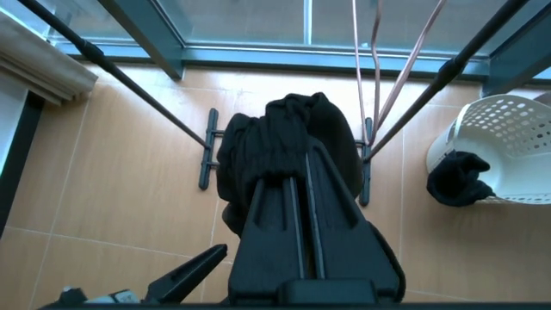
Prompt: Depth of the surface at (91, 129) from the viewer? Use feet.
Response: Approx. 5.0 ft.

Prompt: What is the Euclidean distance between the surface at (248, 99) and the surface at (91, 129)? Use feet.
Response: Approx. 2.9 ft.

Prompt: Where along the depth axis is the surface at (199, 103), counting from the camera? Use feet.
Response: Approx. 4.8 ft.

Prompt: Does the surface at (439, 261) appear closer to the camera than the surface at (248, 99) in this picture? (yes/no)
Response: Yes.

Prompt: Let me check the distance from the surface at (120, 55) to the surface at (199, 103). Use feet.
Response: Approx. 1.8 ft.

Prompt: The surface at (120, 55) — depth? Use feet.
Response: Approx. 5.0 ft.

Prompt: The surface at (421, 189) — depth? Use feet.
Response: Approx. 4.1 ft.

